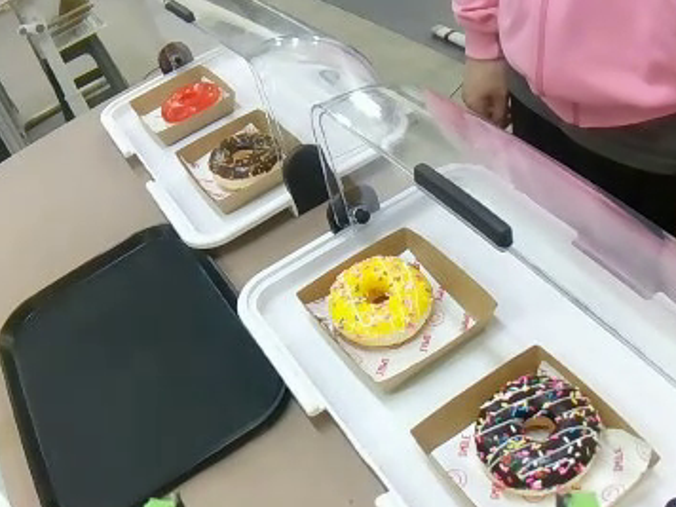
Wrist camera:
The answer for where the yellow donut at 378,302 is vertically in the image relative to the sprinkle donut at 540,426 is up.
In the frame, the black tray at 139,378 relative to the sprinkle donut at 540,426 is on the left.
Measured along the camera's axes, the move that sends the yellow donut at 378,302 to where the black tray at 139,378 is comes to 23.5 cm to the left, 7.6 cm down and 4.1 cm forward.
